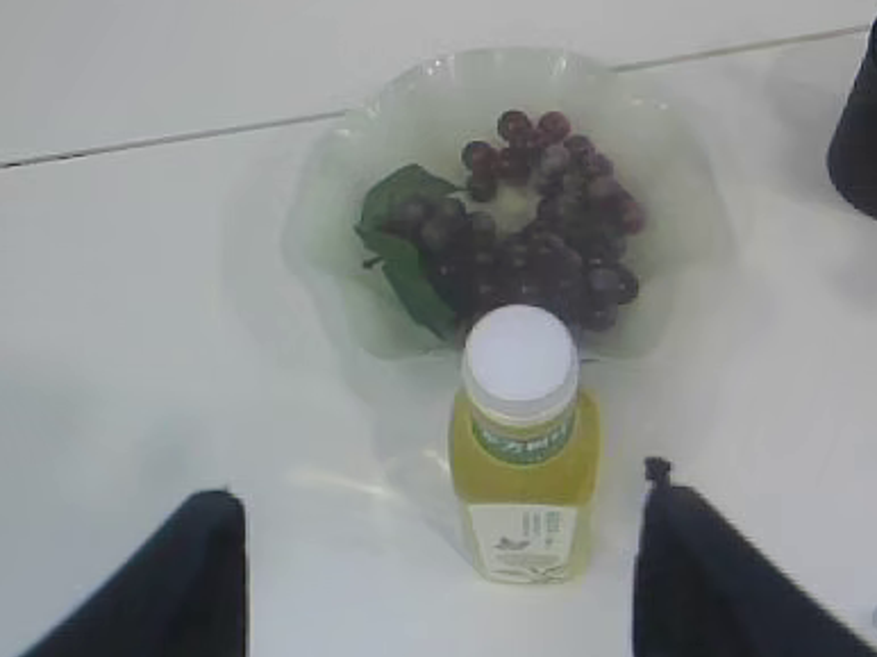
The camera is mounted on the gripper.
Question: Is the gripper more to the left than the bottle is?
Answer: yep

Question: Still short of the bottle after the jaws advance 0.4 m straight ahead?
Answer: nope

